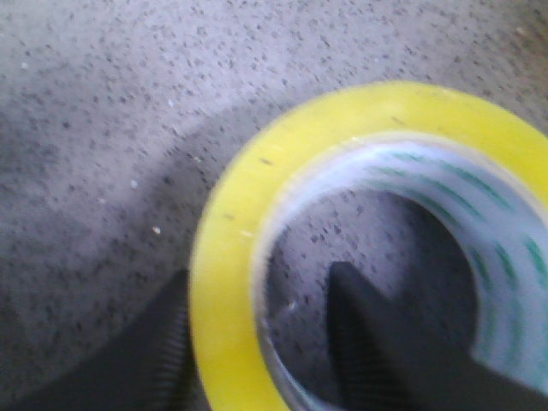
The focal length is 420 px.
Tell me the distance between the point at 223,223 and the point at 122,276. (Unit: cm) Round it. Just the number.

7

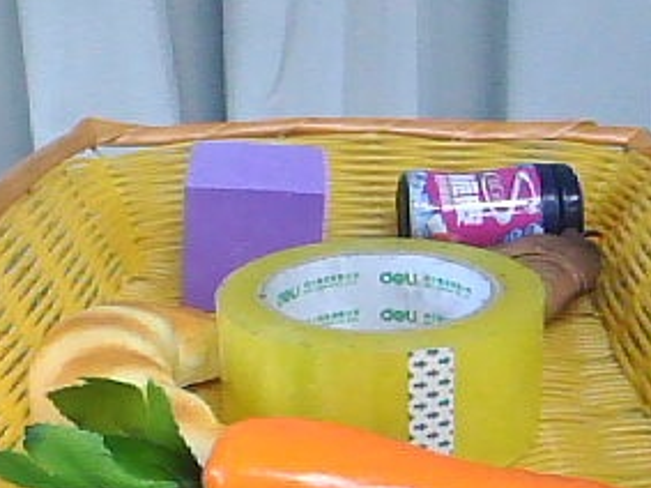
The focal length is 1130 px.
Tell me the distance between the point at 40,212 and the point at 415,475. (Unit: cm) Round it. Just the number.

24

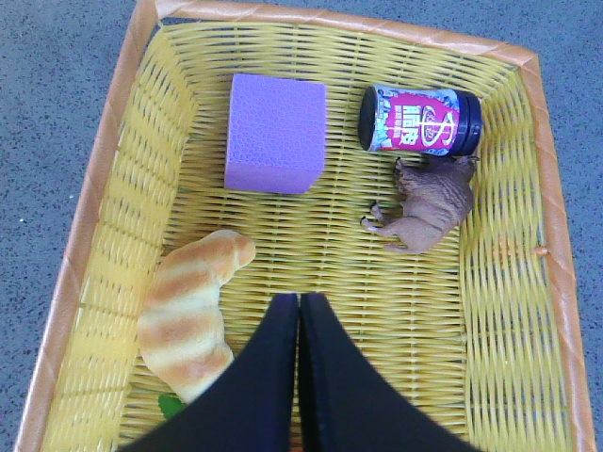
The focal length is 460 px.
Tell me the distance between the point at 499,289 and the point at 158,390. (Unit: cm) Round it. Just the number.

23

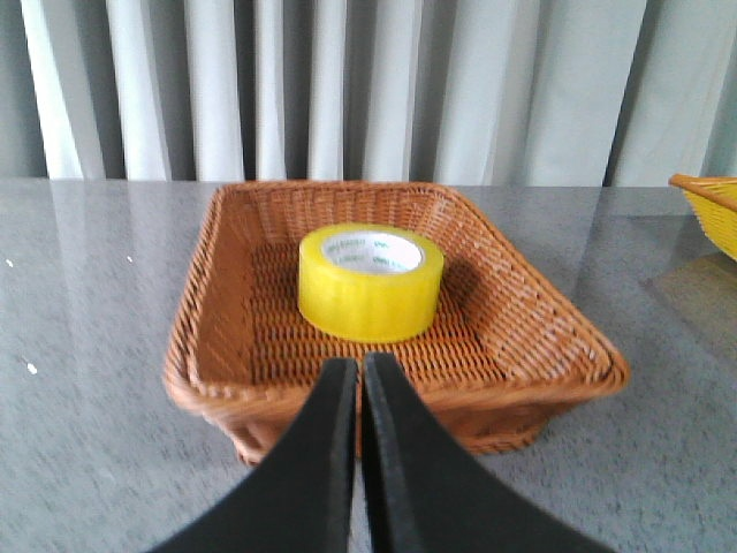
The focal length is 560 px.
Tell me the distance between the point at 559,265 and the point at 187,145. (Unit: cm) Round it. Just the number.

50

